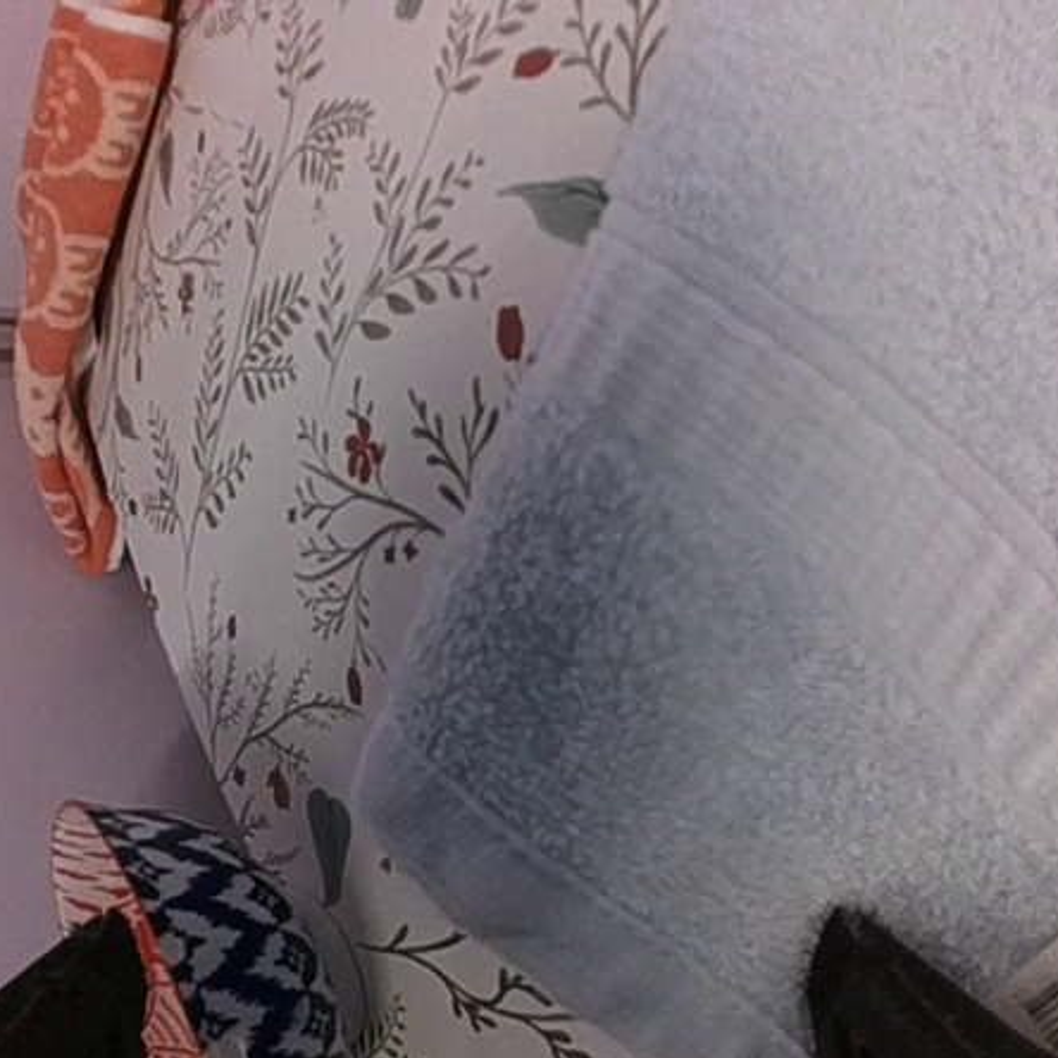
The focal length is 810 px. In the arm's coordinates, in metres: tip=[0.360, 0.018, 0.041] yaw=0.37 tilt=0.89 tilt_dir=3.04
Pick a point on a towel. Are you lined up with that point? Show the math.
Towel: pixel (835, 596)
Where the gripper would land, going straight down: (635, 890)
Offset right in the picture ≈ 0.027 m
Offset up in the picture ≈ 0.047 m
Picture right, in the arm's axes = (cos(yaw), sin(yaw)) = (cos(0.37), sin(0.37)) = (0.932, 0.362)
Picture up, in the arm's axes = (-sin(yaw), cos(yaw)) = (-0.362, 0.932)
Move = offset right * picture right + offset up * picture up = 0.027 * (0.932, 0.362) + 0.047 * (-0.362, 0.932) = (0.008, 0.054) m
Goal = tip + move = (0.360, 0.018) + (0.008, 0.054) = (0.368, 0.072) m
Distance to move = sqrt(0.008^2 + 0.054^2) = 0.055 m
Lined up (within 0.02 m)? 0.055 >= 0.02, so no
